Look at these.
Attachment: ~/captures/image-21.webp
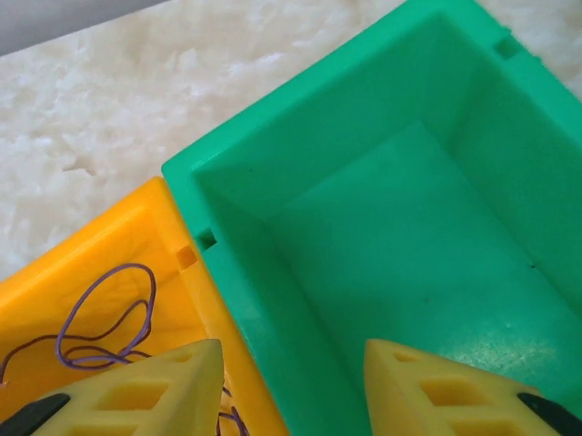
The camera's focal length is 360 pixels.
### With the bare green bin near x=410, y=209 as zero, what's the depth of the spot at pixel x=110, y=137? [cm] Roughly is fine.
The spot at pixel x=110, y=137 is farther by 6 centimetres.

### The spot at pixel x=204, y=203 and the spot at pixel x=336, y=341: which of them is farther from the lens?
The spot at pixel x=336, y=341 is deeper.

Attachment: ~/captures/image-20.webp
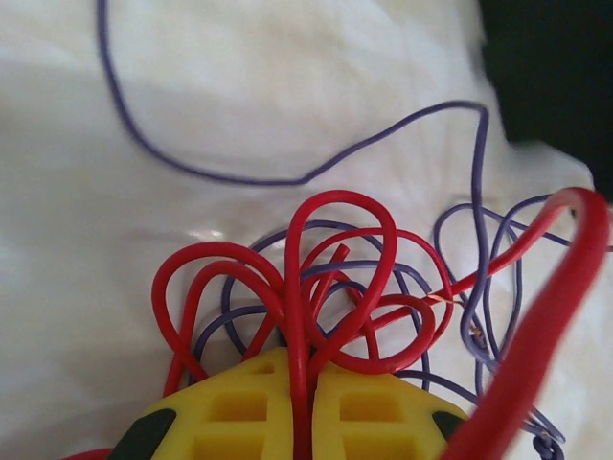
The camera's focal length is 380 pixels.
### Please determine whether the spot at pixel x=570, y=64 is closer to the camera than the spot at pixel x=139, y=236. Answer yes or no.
no

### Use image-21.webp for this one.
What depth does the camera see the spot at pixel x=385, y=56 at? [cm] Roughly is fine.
Roughly 13 centimetres from the viewpoint.

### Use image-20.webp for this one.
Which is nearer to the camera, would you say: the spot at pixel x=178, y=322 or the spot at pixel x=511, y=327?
Should be the spot at pixel x=178, y=322.

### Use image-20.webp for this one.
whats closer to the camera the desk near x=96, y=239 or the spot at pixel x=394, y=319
It looks like the desk near x=96, y=239 is nearer.

